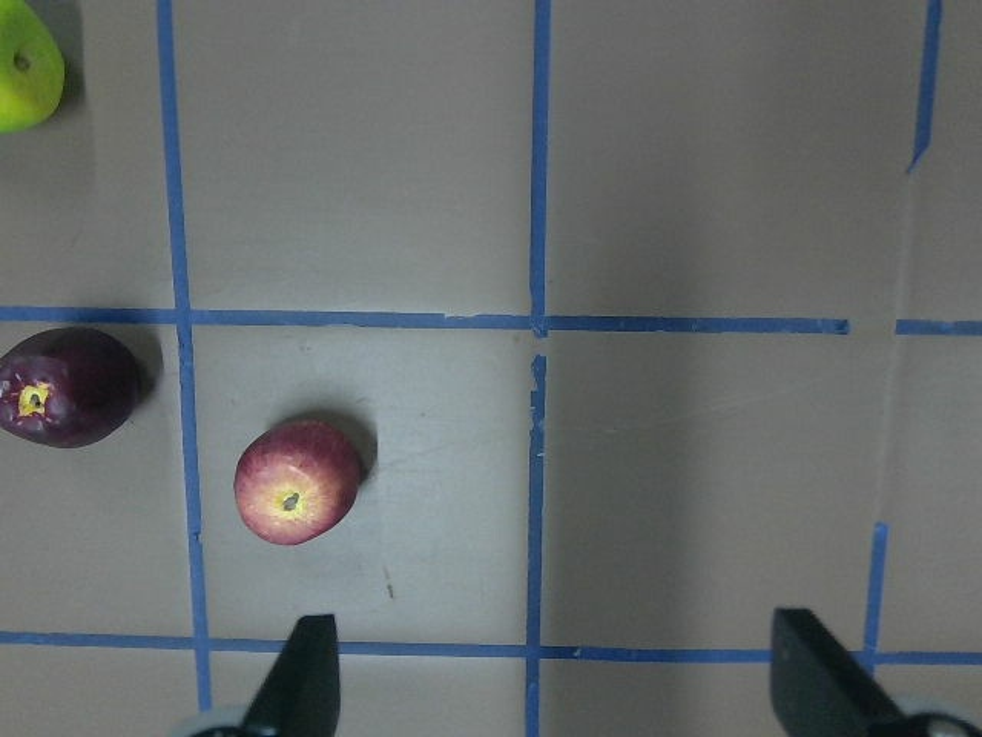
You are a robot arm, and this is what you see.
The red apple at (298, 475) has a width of 8.0 cm.
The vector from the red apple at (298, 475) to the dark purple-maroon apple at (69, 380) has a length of 14.4 cm.
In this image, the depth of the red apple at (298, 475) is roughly 43.5 cm.
